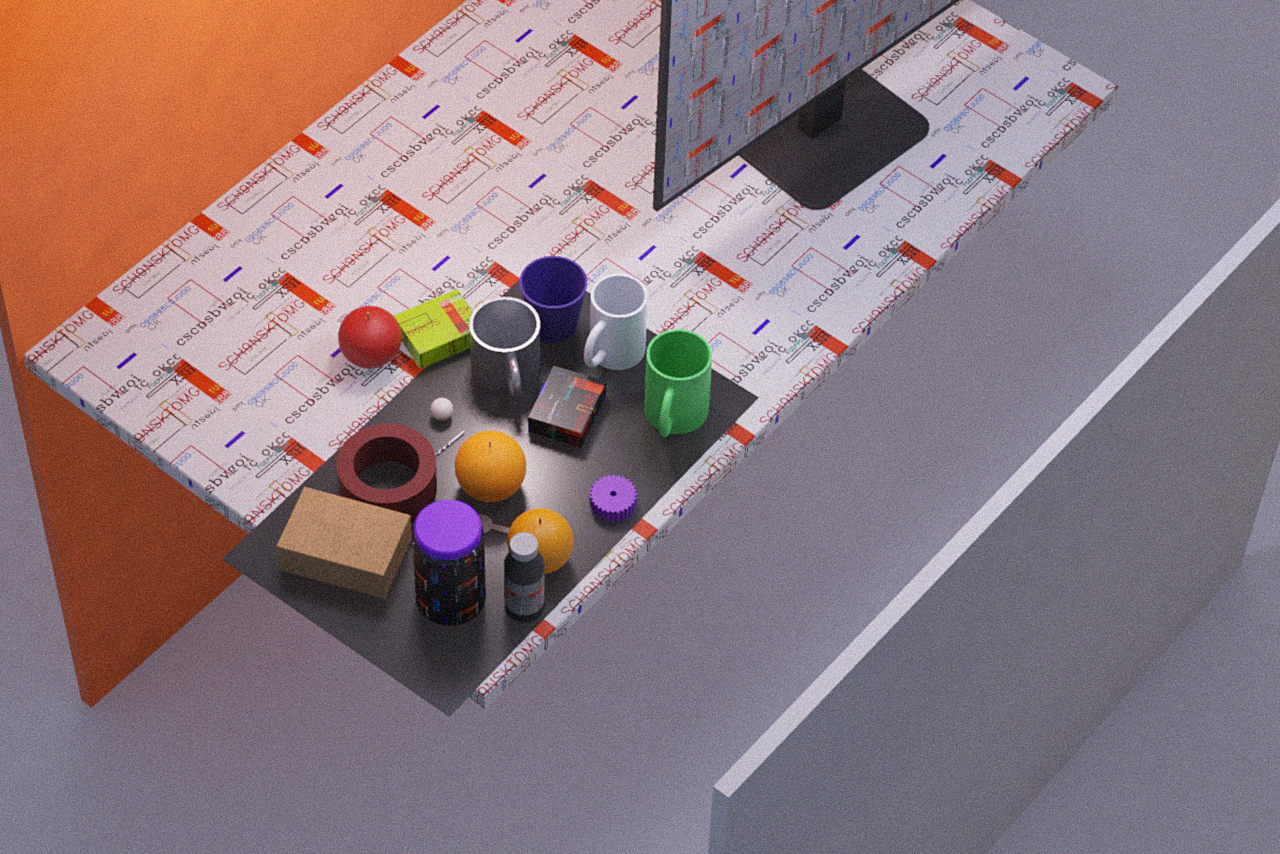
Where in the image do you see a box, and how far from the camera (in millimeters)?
[436,328], 3730 millimeters

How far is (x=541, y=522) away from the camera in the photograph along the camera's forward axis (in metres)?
3.512

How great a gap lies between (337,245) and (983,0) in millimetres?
1737

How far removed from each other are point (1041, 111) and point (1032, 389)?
793 millimetres

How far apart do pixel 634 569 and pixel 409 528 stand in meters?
0.984

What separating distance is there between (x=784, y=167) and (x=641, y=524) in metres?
0.575

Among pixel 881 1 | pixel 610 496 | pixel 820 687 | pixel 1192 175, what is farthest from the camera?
pixel 1192 175

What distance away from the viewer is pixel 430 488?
140.98 inches

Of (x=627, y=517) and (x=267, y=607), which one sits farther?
(x=267, y=607)

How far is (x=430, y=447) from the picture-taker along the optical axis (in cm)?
359.8

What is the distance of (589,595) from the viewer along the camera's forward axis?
3.540 m

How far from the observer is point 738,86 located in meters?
3.718

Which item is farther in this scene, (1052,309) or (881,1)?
(1052,309)

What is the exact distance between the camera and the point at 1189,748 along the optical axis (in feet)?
14.239

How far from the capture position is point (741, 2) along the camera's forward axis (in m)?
3.602

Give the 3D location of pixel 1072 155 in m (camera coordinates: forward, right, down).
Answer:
(5.011, 0.692, -0.434)

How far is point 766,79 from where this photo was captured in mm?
3757

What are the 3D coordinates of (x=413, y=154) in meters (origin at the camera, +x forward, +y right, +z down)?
(3.939, -0.285, -0.343)
